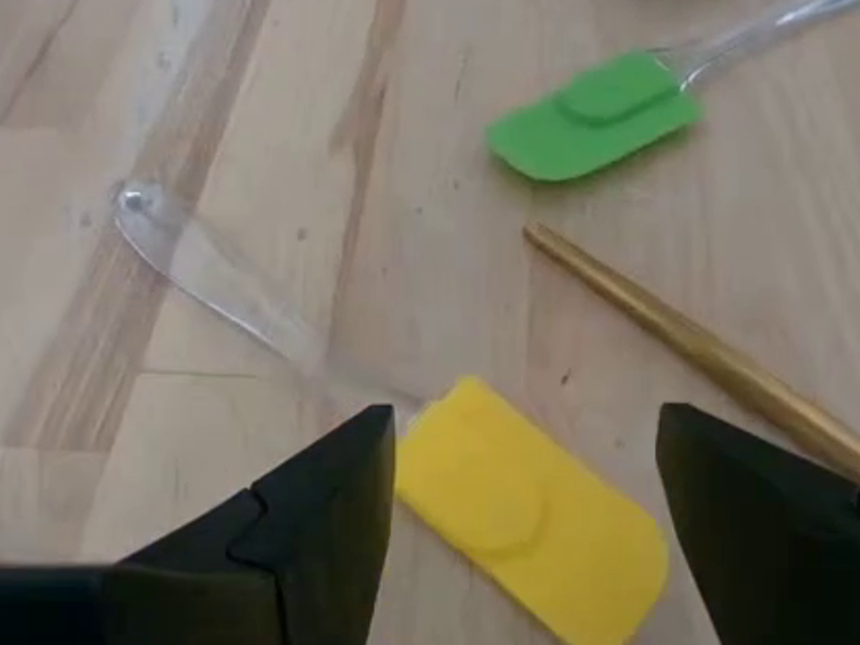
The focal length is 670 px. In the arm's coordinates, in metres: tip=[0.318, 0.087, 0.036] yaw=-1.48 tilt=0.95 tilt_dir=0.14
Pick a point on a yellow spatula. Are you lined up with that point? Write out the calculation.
Yellow spatula: pixel (532, 515)
Spot straight below the gripper: (523, 498)
Error right in the image ≈ 0.002 m
Error up in the image ≈ -0.004 m
Image right, in the arm's axes = (cos(yaw), sin(yaw)) = (cos(-1.48), sin(-1.48)) = (0.091, -0.996)
Image up, in the arm's axes = (-sin(yaw), cos(yaw)) = (0.996, 0.091)
Move = error right * image right + error up * image up = 0.002 * (0.091, -0.996) + (-0.004) * (0.996, 0.091) = (-0.004, -0.002) m
Goal = tip + move = (0.318, 0.087) + (-0.004, -0.002) = (0.314, 0.085) m
Length of the move = sqrt((-0.004)^2 + (-0.002)^2) = 0.004 m
Lined up (within 0.02 m)? 0.004 < 0.02, so yes
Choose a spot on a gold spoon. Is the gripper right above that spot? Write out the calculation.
Gold spoon: pixel (728, 387)
Spot straight below the gripper: (523, 498)
Error right in the image ≈ 0.049 m
Error up in the image ≈ 0.026 m
Image right, in the arm's axes = (cos(yaw), sin(yaw)) = (cos(-1.48), sin(-1.48)) = (0.091, -0.996)
Image up, in the arm's axes = (-sin(yaw), cos(yaw)) = (0.996, 0.091)
Move = error right * image right + error up * image up = 0.049 * (0.091, -0.996) + 0.026 * (0.996, 0.091) = (0.030, -0.046) m
Goal = tip + move = (0.318, 0.087) + (0.030, -0.046) = (0.348, 0.041) m
Length of the move = sqrt(0.030^2 + (-0.046)^2) = 0.055 m
Lined up (within 0.02 m)? 0.055 >= 0.02, so no
